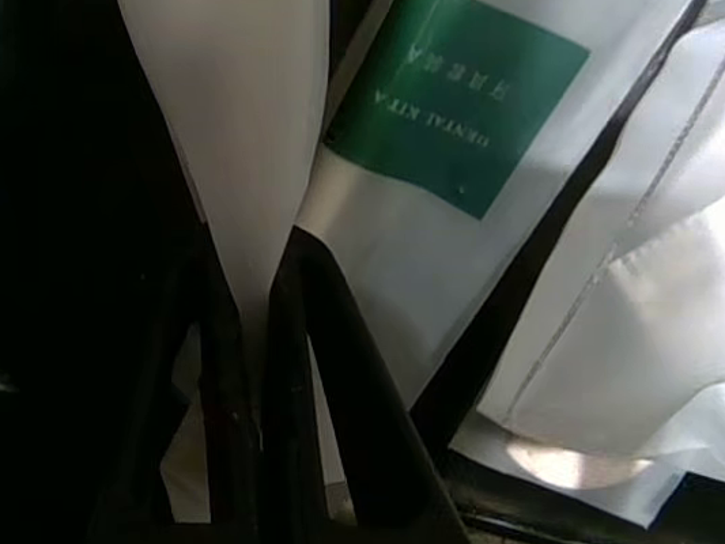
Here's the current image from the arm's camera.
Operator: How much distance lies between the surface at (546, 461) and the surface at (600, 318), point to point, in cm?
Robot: Somewhere around 4.6 cm.
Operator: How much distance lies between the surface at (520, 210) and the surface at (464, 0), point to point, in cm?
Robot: Somewhere around 3.2 cm.
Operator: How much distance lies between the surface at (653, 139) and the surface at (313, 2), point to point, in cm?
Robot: Somewhere around 5.0 cm.
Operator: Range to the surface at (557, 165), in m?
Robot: 0.136 m, roughly.
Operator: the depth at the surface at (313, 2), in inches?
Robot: Somewhere near 4.8 in.
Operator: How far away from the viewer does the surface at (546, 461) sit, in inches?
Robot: Around 6.6 in.
